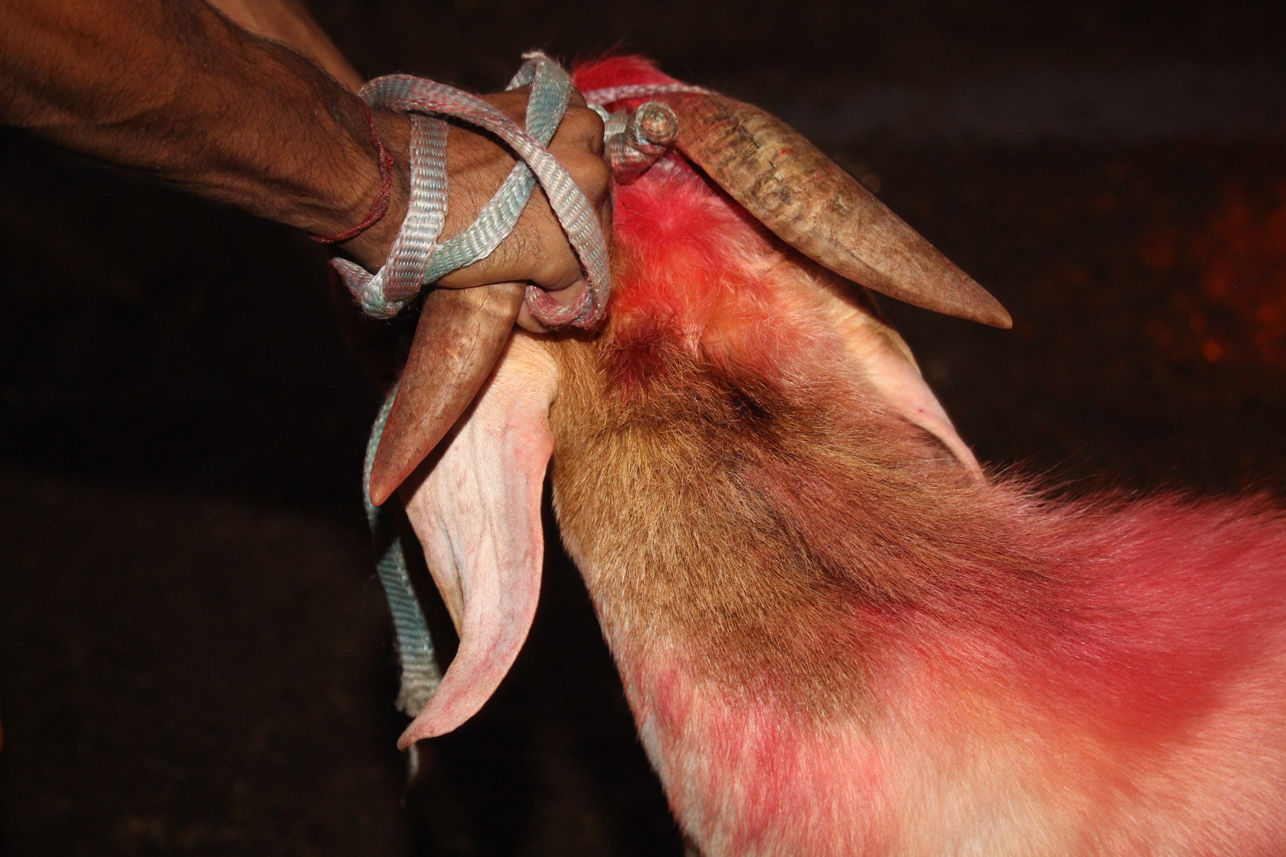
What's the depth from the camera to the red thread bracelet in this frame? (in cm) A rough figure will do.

~47 cm

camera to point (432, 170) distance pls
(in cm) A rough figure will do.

~47 cm

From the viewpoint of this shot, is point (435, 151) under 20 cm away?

Nope

